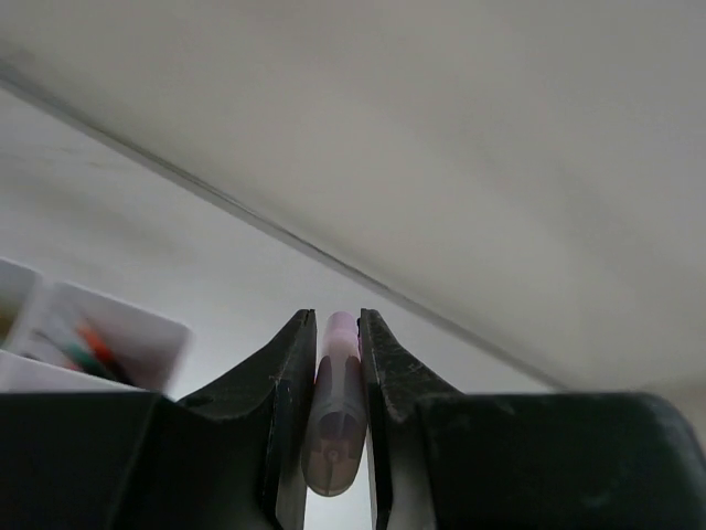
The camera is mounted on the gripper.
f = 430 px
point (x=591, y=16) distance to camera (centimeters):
32.5
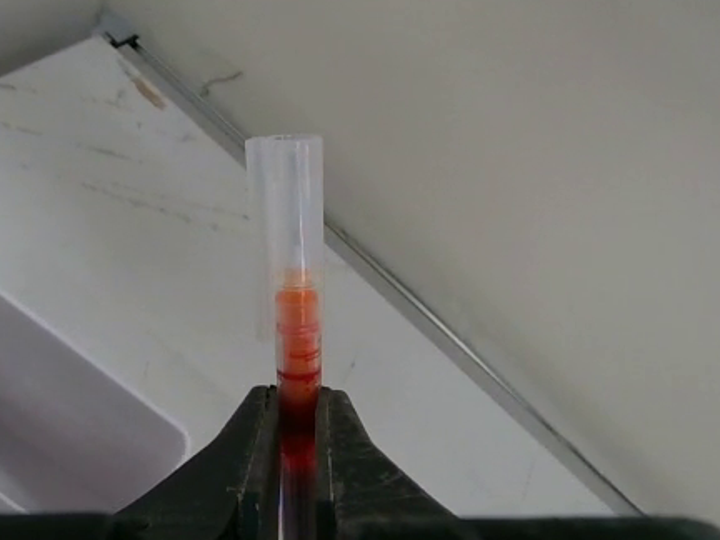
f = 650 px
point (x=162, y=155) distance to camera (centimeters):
44.4
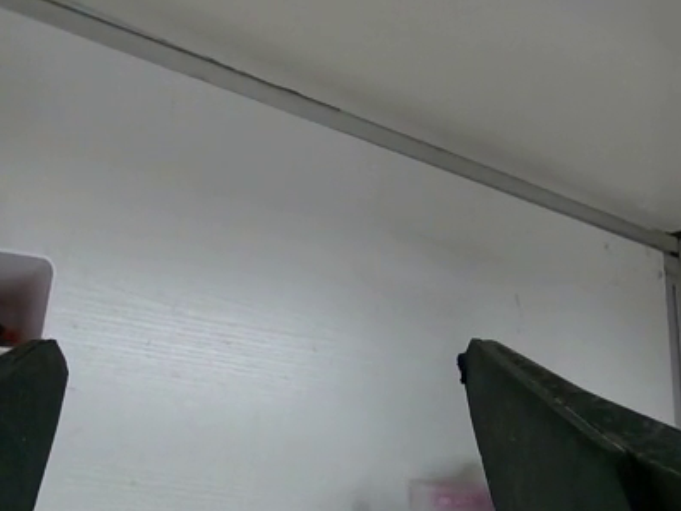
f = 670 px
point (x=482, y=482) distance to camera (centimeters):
63.5
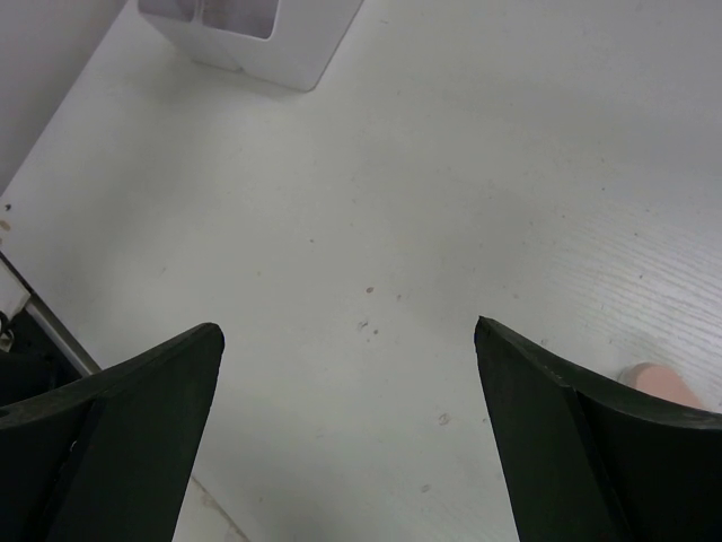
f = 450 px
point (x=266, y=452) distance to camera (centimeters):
34.1
